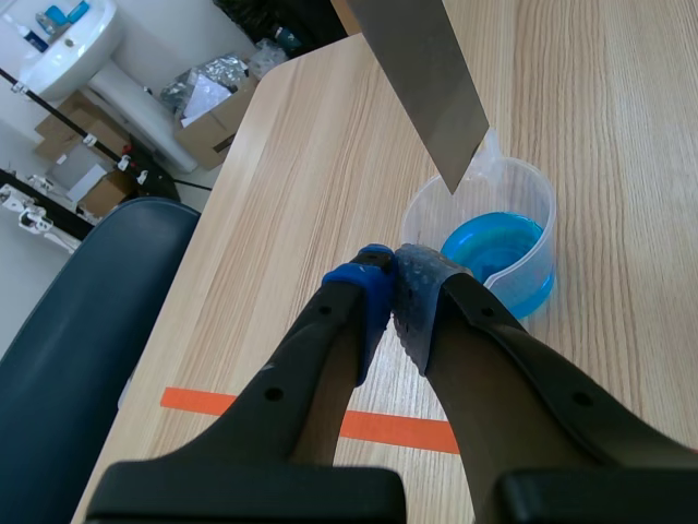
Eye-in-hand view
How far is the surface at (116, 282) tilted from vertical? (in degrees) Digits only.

39

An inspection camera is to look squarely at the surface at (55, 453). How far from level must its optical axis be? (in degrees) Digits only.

24

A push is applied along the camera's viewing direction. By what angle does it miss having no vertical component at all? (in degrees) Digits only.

46

